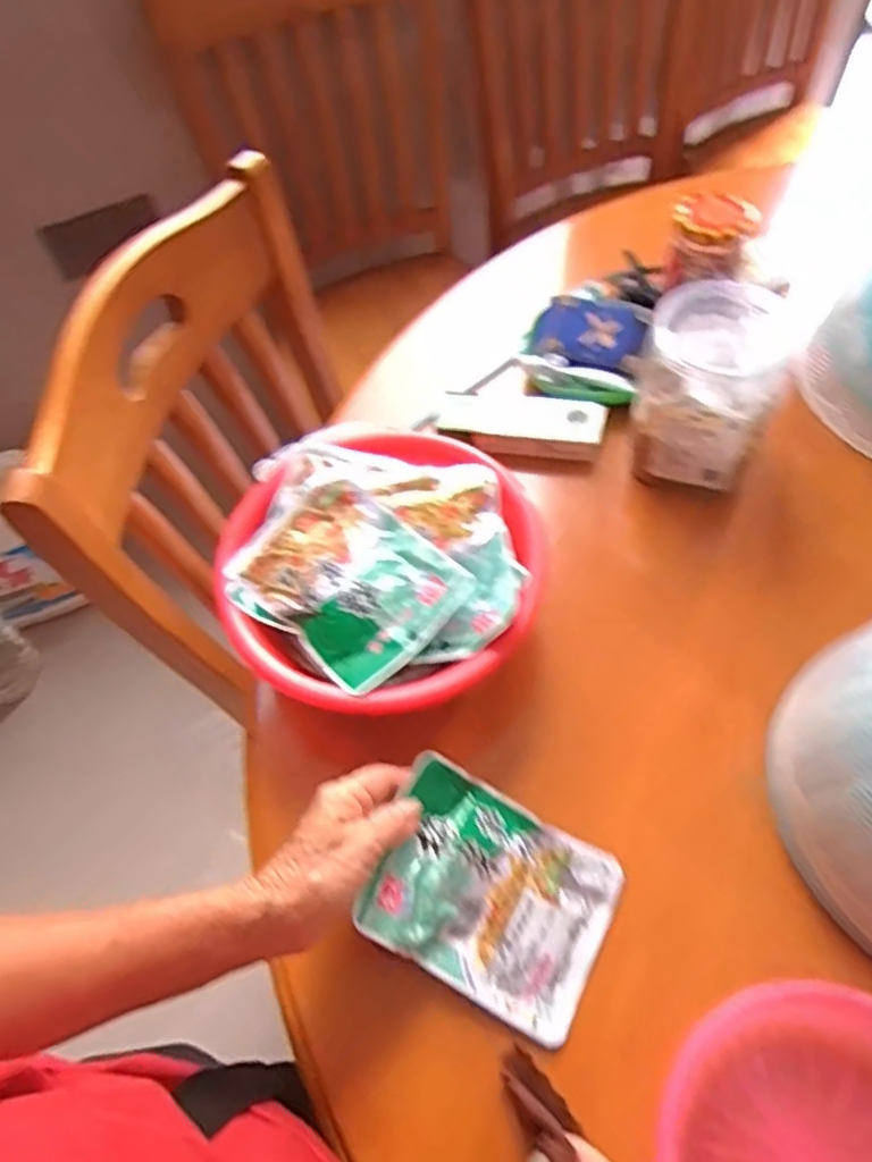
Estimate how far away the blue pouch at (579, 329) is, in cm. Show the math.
Edge pixels: (533, 323), (643, 342)
Physical size ≈ 10.5 cm
Size in the image = √((643 - 533)² + (342 - 323)²) = 112 px
Focal length ≈ 760 px
Distance = focal length × physical size / size in the image = 760 × 10.5 / 112 = 71.2 cm
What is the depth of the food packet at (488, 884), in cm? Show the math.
Edge pixels: (380, 861), (588, 983)
Physical size ≈ 14.6 cm
Size in the image = √((588 - 380)² + (983 - 861)²) = 241 px
Distance = focal length × physical size / size in the image = 760 × 14.6 / 241 = 46.0 cm
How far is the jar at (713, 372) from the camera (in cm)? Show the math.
Edge pixels: (713, 279), (714, 491)
Physical size ≈ 17.2 cm
Size in the image = √((714 - 713)² + (491 - 279)²) = 212 px
Distance = focal length × physical size / size in the image = 760 × 17.2 / 212 = 61.7 cm
